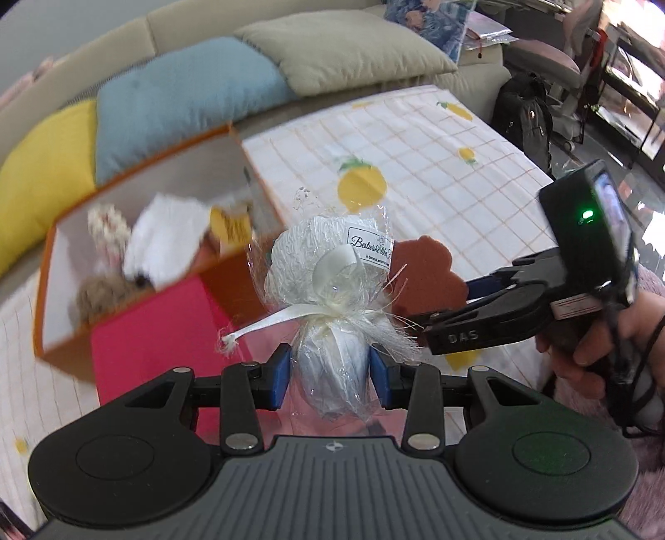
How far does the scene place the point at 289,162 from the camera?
18.78 inches

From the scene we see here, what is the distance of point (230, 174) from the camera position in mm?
413

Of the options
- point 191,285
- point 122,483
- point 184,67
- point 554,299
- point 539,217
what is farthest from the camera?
point 184,67

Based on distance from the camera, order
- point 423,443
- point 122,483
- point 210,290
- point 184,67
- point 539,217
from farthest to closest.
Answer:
point 184,67 → point 539,217 → point 210,290 → point 423,443 → point 122,483

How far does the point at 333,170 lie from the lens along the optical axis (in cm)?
46.1

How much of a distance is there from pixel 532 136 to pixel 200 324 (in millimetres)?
1052

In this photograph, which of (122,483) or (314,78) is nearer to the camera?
(122,483)

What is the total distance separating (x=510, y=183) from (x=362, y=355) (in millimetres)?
454

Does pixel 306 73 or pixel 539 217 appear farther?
pixel 306 73

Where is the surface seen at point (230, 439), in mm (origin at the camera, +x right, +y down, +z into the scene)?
(-24, 36, 61)

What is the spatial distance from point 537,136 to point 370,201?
2.648 ft

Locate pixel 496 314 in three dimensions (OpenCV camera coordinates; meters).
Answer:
(0.097, 0.021, 0.167)

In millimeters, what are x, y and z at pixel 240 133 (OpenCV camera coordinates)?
(-192, -296, 565)

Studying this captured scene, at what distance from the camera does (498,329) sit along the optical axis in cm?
16.8

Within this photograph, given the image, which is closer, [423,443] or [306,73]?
[423,443]

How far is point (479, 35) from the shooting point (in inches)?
26.29

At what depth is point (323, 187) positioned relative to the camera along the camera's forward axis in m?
0.443

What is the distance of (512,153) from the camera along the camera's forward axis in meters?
0.485

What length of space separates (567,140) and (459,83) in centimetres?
89.0

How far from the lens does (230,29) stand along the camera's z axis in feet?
2.731

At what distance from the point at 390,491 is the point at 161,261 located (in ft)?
1.088

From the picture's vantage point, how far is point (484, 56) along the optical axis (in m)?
0.739

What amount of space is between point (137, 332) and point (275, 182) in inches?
12.54
